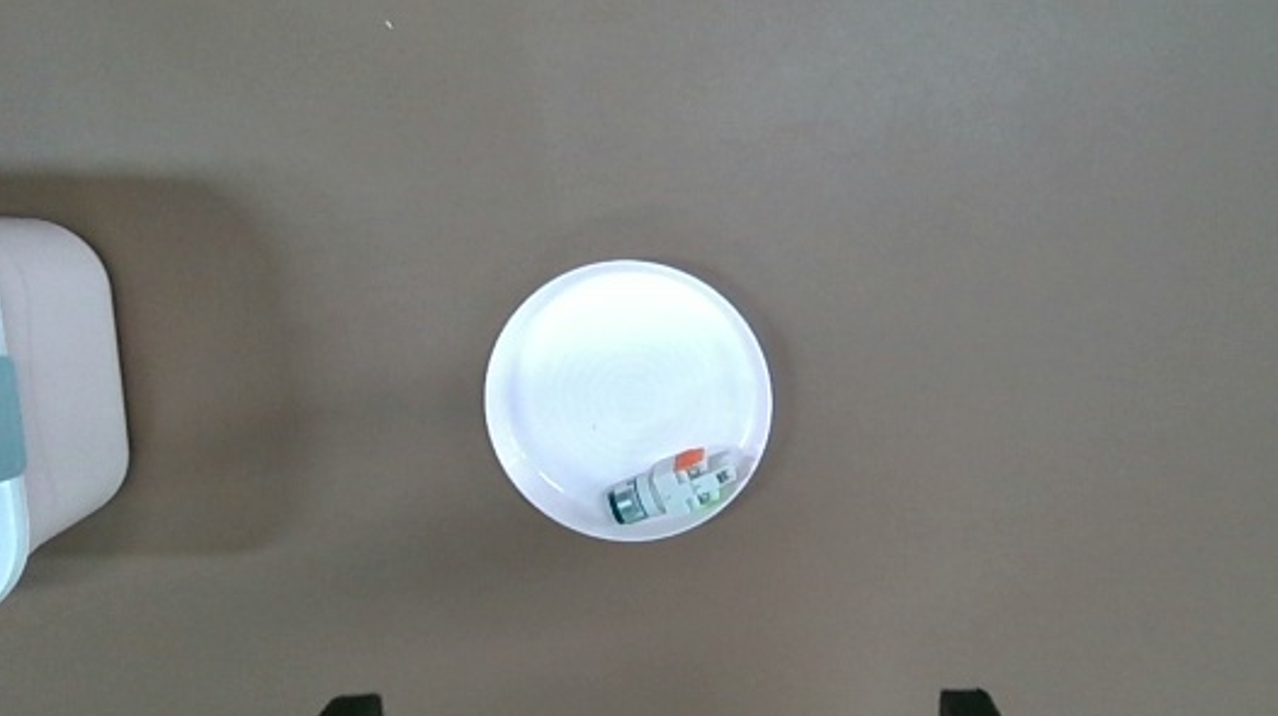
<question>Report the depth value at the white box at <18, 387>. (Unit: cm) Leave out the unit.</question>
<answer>50.3</answer>
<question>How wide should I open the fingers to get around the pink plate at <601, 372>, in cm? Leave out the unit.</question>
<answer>18.6</answer>
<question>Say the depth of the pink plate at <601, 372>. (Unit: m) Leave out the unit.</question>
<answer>0.614</answer>
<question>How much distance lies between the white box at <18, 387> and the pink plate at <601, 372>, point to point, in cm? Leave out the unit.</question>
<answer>32.1</answer>
